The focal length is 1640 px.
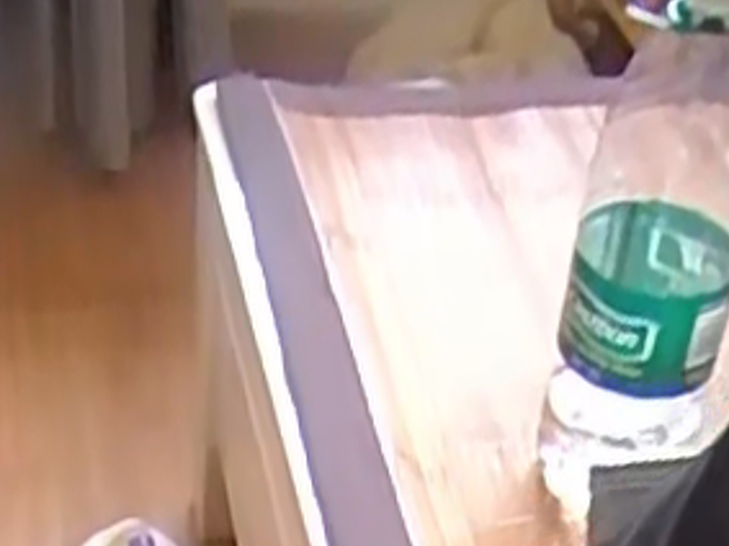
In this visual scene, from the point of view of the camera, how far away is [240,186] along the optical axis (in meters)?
1.279

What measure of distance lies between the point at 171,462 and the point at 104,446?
7.6 centimetres

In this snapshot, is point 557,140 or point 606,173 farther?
point 557,140

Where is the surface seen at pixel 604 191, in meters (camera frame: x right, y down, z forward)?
(0.126, -0.042, 0.870)

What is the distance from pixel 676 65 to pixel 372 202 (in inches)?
11.89

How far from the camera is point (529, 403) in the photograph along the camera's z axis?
128.8 centimetres

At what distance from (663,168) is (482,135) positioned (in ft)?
1.309

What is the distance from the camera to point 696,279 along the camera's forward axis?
899mm

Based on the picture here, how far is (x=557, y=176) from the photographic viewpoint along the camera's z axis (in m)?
1.197

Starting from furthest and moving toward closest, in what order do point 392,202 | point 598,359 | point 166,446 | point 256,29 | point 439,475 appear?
1. point 256,29
2. point 166,446
3. point 392,202
4. point 439,475
5. point 598,359

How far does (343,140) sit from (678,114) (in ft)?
1.477

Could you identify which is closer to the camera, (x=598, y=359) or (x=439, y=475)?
(x=598, y=359)

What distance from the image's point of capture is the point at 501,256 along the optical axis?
119.9cm

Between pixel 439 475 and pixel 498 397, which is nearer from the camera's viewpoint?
pixel 439 475

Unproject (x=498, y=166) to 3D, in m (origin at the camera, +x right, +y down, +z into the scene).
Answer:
(0.098, -0.078, 1.211)

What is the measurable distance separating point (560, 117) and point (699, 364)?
0.411 m

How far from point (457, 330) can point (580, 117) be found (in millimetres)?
186

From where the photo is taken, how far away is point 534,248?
1.216m

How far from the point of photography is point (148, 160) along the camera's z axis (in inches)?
74.72

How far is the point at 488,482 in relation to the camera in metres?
0.963

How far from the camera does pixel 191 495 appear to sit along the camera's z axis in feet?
5.082

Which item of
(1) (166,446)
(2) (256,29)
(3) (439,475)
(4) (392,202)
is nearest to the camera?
(3) (439,475)

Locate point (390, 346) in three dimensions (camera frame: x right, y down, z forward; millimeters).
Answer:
(19, 53, 1189)
